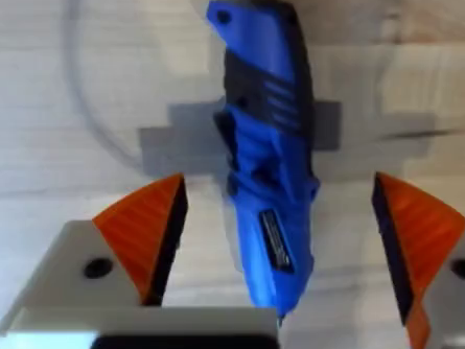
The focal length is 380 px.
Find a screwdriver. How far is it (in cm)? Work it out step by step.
Position in the image: (265, 185)
Edge pixels: (227, 157), (311, 150)
Apparent span = √((311 − 227)² + (157 − 150)²) = 84 px
Actual span ≈ 4.8 cm
Depth = focal length × actual span ÷ apparent span = 380 × 4.8 ÷ 84 = 21.7 cm
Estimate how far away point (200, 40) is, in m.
0.212
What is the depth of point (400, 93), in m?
0.243
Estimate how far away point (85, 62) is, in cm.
20.9
